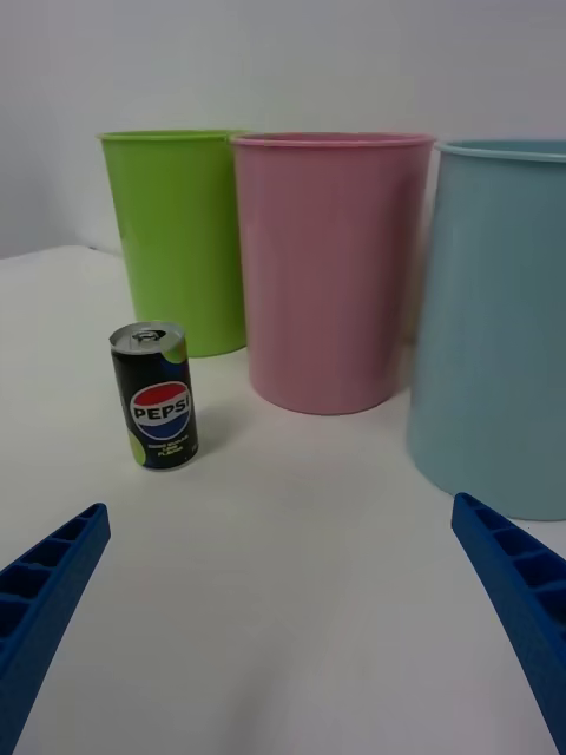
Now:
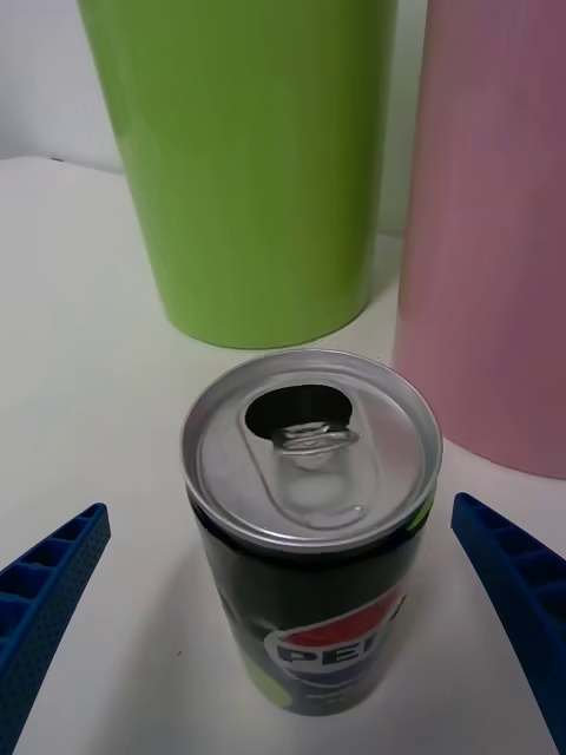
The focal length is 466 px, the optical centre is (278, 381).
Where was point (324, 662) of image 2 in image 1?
[149, 417]
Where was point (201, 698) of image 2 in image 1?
[113, 466]
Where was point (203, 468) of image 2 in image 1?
[115, 343]
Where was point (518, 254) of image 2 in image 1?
[263, 303]
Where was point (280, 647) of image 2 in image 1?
[134, 408]
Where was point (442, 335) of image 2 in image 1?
[251, 342]
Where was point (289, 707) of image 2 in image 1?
[145, 463]
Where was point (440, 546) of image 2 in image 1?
[234, 431]
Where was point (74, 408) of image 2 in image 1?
[80, 375]
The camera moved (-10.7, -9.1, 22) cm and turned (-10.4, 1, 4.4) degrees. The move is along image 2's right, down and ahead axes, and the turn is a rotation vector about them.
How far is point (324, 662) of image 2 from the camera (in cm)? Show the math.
Same point in image 1: (149, 417)
Lens distortion: small
With the camera's turn undone = (149, 417) rotated by (10.4, -1, -4.4) degrees = (140, 342)
Parallax in y = 342 − 662 = -320 px
Pixels from centre = 342 − 381 = -39 px
Depth = (focal length × move down − pixels from centre × move ahead) / parallax = (466 × (-9.1) − (-39) × 22) / (-320) = (-4240.6 − (-858)) / (-320) = -3382.6 / (-320) = 10.6 cm
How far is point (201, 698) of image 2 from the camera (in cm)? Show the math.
Same point in image 1: (113, 466)
Lens distortion: too large to triangulate
Depth by eye ≈ 14.6 cm
